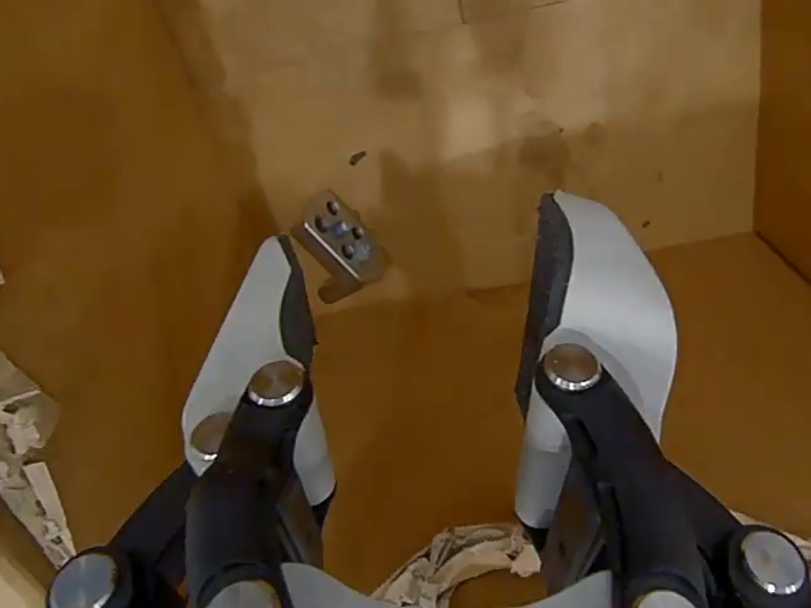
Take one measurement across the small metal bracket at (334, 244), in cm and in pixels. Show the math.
Real span ≈ 4.4 cm
Endpoints: (310, 203), (360, 289)
Apparent span = √((360 - 310)² + (289 - 203)²) = 99 px
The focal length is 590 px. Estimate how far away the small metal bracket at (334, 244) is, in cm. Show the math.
Distance from the camera = focal length · real span / apparent span = 590 · 4.4 / 99 = 26.2 cm
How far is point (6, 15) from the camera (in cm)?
13.8
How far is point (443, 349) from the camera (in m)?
0.24
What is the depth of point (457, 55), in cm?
22.4
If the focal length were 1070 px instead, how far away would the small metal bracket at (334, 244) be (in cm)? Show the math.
Distance from the camera = focal length · real span / apparent span = 1070 · 4.4 / 99 = 47.6 cm
